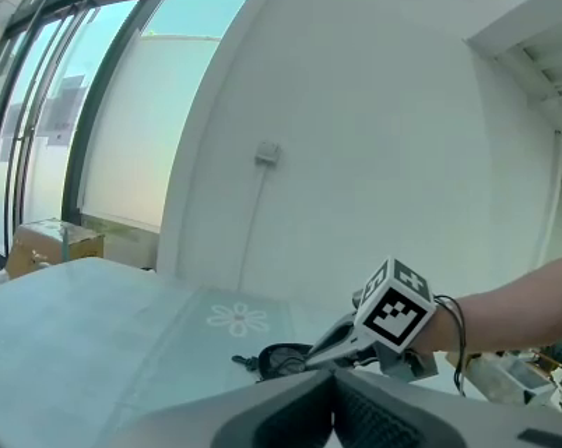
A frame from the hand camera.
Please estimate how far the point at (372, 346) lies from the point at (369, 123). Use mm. 944 mm
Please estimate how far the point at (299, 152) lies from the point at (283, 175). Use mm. 117 mm
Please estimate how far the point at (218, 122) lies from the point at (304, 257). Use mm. 680 mm
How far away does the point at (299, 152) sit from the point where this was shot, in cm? 88.9 cm
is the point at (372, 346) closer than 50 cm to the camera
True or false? true
